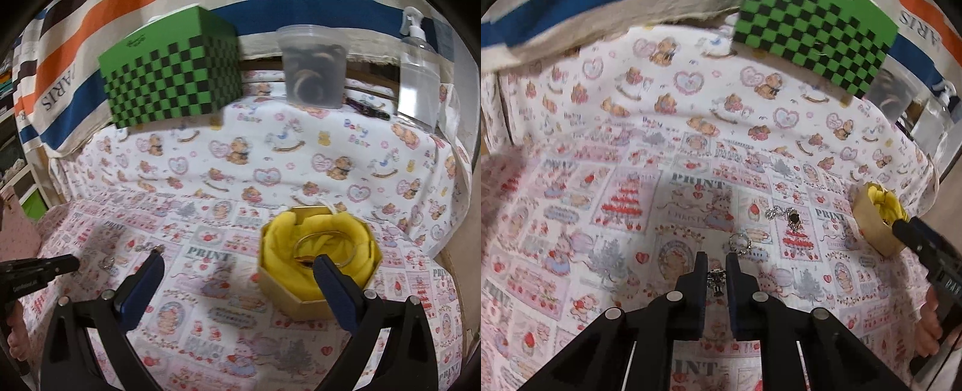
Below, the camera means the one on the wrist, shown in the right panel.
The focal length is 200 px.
Work out whether the bear charm at (716, 280) or the printed cloth at (682, 158) is the more distant one.
Answer: the printed cloth
depth of point (862, 205)
Answer: 245 mm
Find out if point (617, 205) is farther than 80 mm from the camera
Answer: yes
Say the depth of point (693, 172).
Answer: 211 mm
Which is farther from the spot the photo was taken from, point (808, 158) or point (578, 243)?
Answer: point (808, 158)
Going by depth from the camera, is point (567, 168) the nearer one relative to point (863, 198)?
Answer: yes
Using depth, how far is the printed cloth at (682, 158) from the bear charm at (716, 280)?
Answer: 145 mm
Kindly provide the distance between point (862, 205) and point (808, 158).
Answer: 114 mm
